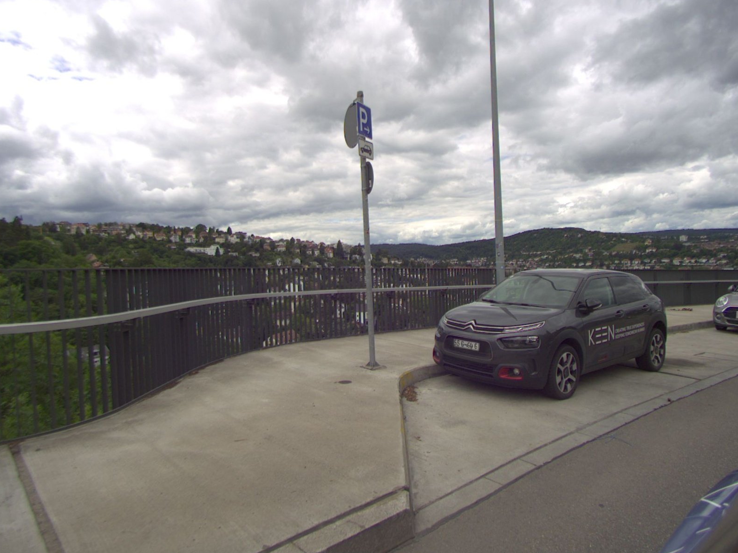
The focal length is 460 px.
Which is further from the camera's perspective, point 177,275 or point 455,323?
point 455,323

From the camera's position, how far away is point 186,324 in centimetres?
569

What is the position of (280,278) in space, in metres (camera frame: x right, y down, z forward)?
(-1.52, 0.03, 7.86)

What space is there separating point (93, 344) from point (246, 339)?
3.29 m

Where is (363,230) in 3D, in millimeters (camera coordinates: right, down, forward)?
(-79, -594, 6229)

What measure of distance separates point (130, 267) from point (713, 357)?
30.6 feet

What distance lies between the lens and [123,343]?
4329 mm

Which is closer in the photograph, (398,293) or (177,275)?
(177,275)

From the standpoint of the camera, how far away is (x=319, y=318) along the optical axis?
855 centimetres

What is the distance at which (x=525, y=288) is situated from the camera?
7631mm

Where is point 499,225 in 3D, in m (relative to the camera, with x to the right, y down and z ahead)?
(3.41, -1.30, 12.32)

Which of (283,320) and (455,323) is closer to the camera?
(455,323)

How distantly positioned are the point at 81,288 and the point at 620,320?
6239 millimetres

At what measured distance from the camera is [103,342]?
411 cm

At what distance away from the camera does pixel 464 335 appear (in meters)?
5.88

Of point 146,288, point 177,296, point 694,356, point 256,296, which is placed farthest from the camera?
point 694,356

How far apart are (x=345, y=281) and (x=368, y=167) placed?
3063mm

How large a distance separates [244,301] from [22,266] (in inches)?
149

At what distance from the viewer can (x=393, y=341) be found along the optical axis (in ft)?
26.7

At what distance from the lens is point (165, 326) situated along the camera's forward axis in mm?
5208

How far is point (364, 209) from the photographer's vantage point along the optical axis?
6121 millimetres

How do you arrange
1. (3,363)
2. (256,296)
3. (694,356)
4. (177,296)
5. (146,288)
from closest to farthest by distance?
(146,288) < (177,296) < (256,296) < (3,363) < (694,356)

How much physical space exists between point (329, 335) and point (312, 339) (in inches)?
16.1
